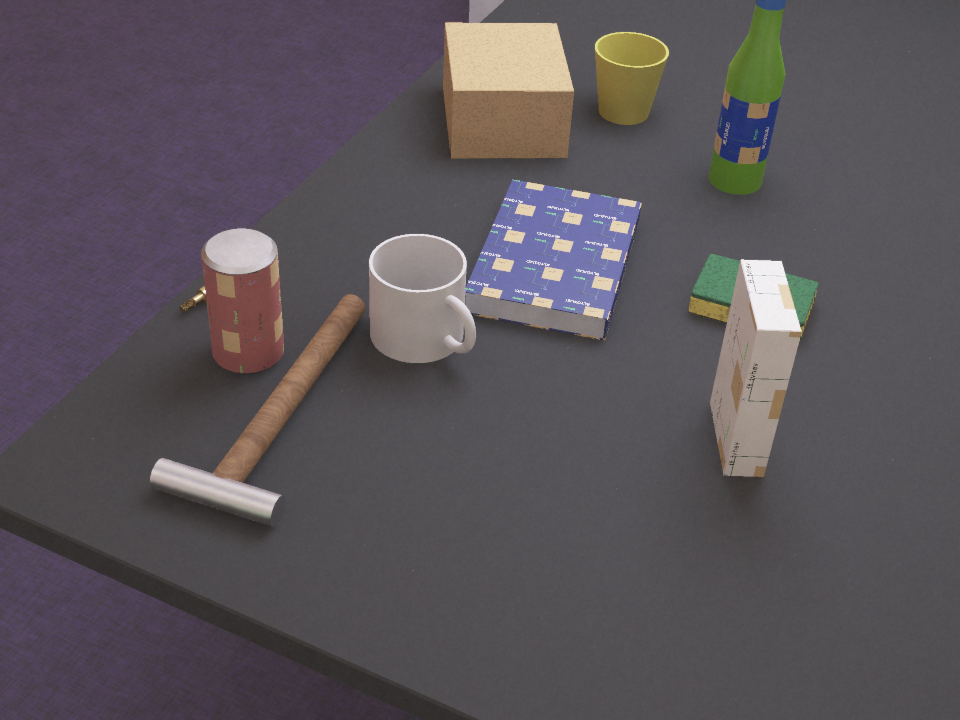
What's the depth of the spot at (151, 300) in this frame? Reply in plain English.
Around 2.37 m.
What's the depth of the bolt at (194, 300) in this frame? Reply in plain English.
Around 1.29 m.
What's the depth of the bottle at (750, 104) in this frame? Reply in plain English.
Around 1.41 m.
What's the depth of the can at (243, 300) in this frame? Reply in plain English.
Around 1.16 m.
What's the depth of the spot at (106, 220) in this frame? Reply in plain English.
Around 2.55 m.
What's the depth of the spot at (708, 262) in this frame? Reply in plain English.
Around 1.34 m.
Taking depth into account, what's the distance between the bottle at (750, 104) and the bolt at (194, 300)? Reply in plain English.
Around 0.61 m.
